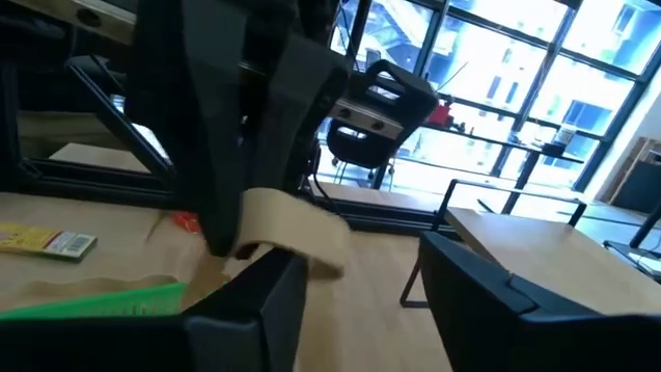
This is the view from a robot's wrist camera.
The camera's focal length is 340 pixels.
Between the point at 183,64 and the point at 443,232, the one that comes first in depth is the point at 183,64.
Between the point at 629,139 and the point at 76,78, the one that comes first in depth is the point at 76,78.
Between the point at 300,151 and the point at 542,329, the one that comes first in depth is the point at 542,329.
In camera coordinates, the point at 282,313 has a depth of 2.8 inches.
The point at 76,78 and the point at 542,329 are 20.3 inches apart.
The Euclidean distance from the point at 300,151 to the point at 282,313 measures 3.1 inches.
